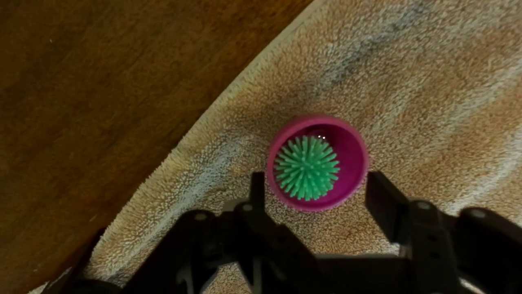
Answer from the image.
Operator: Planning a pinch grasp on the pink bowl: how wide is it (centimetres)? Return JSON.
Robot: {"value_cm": 5.9}
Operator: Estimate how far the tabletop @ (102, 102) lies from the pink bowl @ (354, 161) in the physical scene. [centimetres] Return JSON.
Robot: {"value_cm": 15.7}
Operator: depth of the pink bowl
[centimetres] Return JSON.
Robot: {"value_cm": 17.6}
